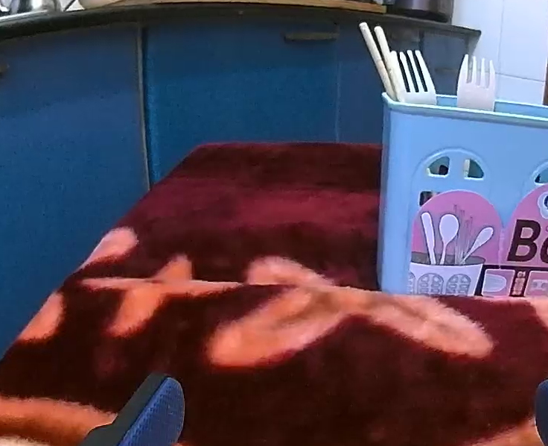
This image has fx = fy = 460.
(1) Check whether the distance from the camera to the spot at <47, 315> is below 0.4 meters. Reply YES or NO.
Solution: YES
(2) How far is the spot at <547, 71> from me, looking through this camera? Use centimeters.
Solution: 126.9
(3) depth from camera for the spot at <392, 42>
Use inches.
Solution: 41.9
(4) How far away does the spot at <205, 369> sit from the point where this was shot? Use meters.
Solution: 0.201
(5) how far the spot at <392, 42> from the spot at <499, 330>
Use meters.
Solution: 1.009
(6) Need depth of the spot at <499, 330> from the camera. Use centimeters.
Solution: 21.0
